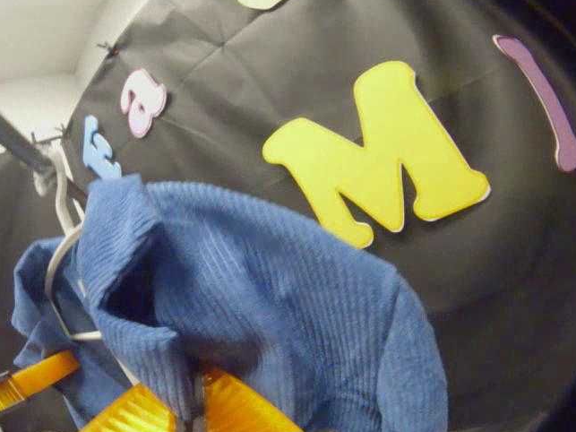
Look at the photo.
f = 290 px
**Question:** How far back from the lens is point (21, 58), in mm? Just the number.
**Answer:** 1163

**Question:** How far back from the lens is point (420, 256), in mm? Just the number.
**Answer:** 477

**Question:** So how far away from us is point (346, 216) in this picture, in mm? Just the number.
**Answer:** 529

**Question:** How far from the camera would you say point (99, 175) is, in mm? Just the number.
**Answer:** 909

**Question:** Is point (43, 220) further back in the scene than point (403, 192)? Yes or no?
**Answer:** Yes.

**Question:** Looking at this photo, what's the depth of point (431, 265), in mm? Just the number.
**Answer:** 470

